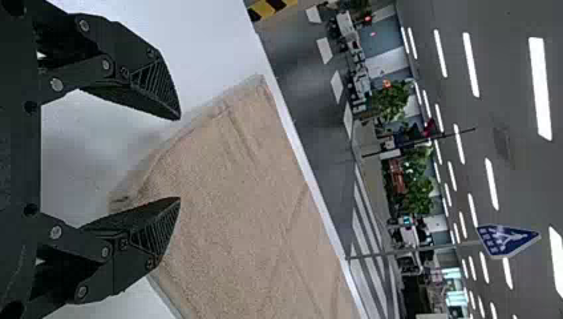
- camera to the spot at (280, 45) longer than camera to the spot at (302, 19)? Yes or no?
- no
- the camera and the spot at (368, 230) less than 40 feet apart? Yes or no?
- yes
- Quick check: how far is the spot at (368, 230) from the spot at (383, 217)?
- ~9.4 feet
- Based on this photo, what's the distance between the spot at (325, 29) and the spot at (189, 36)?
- ~29.3 feet
